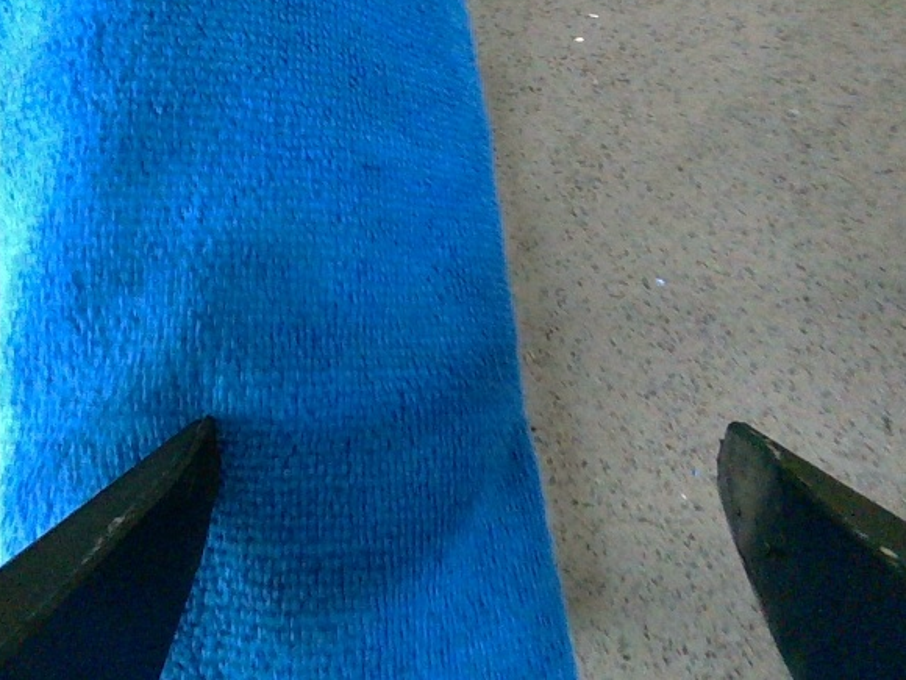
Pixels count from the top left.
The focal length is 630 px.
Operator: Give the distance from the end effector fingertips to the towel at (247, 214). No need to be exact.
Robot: ~2 in
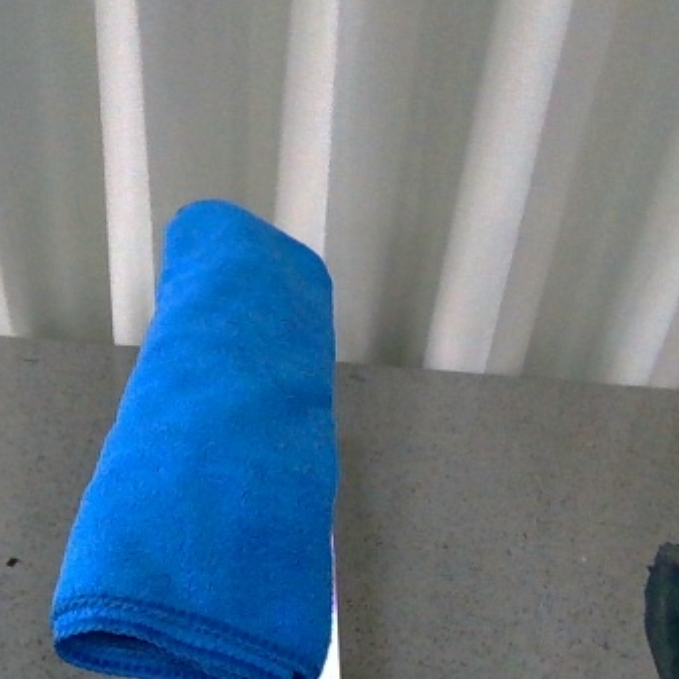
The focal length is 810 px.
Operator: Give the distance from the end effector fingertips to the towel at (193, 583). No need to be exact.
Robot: ~7 in
